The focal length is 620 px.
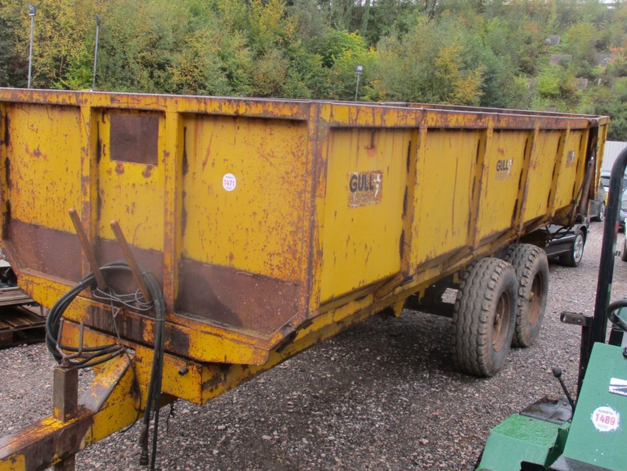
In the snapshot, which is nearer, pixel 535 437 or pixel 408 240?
pixel 535 437

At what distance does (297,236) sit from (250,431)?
1913mm

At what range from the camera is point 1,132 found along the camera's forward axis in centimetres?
369

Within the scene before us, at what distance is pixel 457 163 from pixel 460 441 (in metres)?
1.90

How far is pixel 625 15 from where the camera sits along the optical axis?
136 feet

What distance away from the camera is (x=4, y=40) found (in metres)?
26.1

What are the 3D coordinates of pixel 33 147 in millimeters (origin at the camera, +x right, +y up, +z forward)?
(-1663, 523, 3605)

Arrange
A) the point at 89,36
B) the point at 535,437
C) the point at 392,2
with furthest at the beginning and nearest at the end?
1. the point at 392,2
2. the point at 89,36
3. the point at 535,437

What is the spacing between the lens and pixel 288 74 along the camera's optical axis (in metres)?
31.2

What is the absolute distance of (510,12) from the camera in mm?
45524

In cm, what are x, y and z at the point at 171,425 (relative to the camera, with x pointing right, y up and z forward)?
(-96, -128, 419)

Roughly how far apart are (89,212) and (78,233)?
0.32m

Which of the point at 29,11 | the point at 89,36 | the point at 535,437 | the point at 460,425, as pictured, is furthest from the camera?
the point at 89,36

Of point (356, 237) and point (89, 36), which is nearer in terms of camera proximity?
point (356, 237)

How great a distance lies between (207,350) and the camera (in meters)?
3.04

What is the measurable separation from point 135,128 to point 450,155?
6.99 feet

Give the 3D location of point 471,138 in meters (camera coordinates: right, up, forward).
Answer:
(1.15, 0.71, 4.59)

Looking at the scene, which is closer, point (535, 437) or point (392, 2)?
point (535, 437)

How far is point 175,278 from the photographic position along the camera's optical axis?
315 centimetres

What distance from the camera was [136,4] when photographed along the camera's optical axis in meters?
27.5

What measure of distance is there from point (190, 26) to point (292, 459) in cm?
2780

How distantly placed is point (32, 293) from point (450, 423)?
3.00m

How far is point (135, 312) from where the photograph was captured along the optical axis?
10.6 feet
